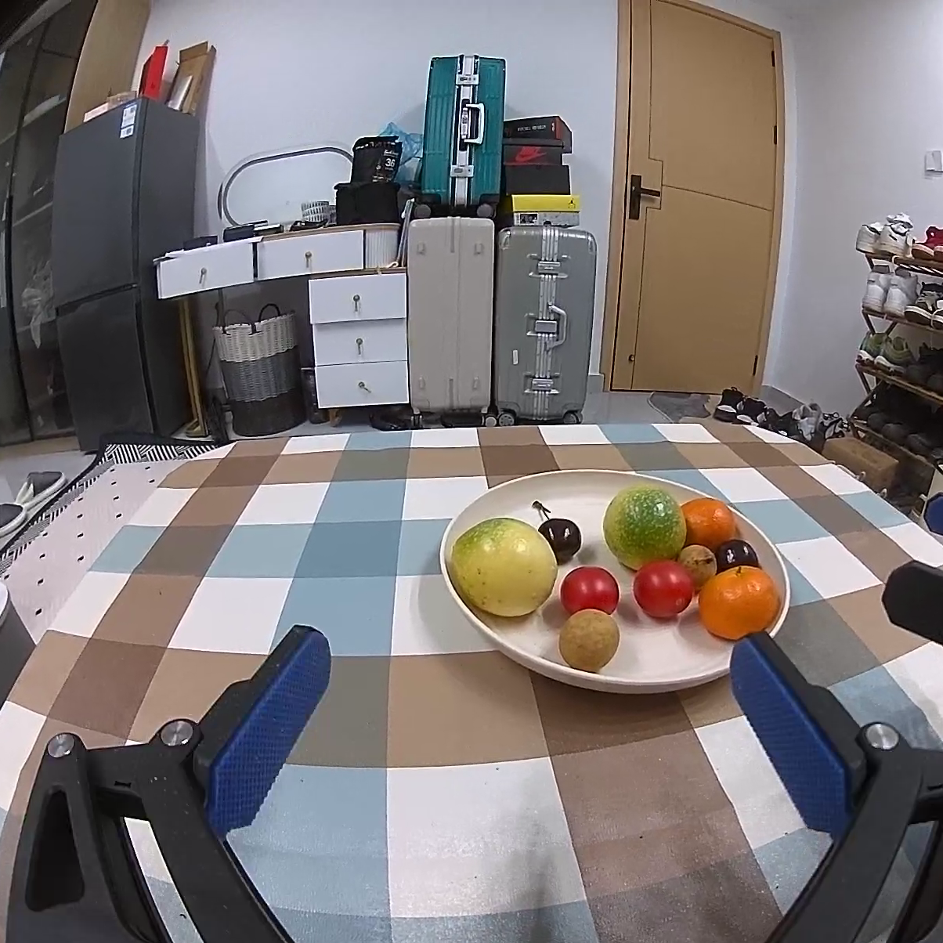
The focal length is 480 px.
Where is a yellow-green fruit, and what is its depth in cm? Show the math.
Pixel: (501, 569)
Edge pixels: (480, 522), (526, 615)
Span in the image = sqrt((526 - 480)^2 + (615 - 522)^2) = 104 px
Real span: about 5.0 cm
Distance from the camera = focal length * real span / span in the image = 480 * 5.0 / 104 = 23.1 cm
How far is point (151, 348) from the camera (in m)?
1.369
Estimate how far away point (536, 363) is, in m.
1.648
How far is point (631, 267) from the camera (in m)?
2.024
